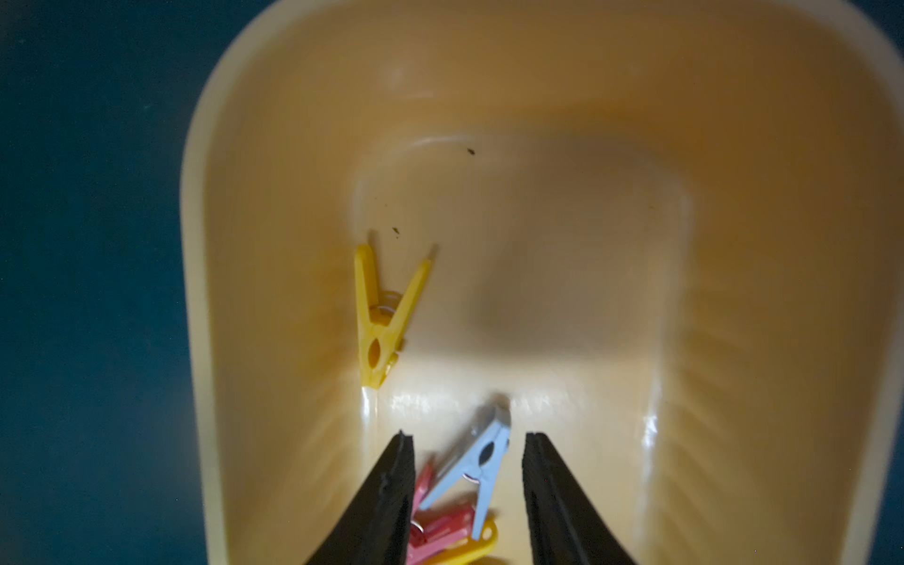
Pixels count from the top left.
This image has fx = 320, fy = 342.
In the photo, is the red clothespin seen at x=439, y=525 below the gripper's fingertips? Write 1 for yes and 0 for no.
1

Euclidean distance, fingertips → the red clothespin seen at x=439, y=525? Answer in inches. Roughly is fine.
3 inches

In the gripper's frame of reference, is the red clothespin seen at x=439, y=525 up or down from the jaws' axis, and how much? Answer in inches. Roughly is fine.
down: 3 inches

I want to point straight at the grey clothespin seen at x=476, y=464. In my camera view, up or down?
down

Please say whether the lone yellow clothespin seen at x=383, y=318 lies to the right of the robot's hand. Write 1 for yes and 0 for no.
0

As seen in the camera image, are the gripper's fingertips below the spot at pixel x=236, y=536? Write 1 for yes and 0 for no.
0

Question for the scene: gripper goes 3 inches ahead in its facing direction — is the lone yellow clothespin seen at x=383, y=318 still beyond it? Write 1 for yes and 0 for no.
0

